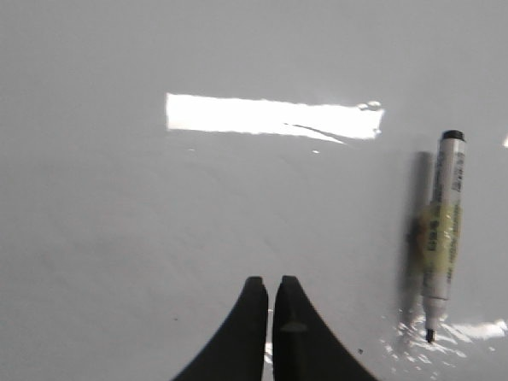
- Along the gripper's forward direction, how far do the fingertips have left to the board located at (129, 240), in inches? Round it. Reply in plain English.
- About 4 inches.
- Give me the side offset to the board located at (129, 240), measured from the fingertips. Report lengths in inches. Round it. Reply in plain English.
- Maybe 3 inches to the left.
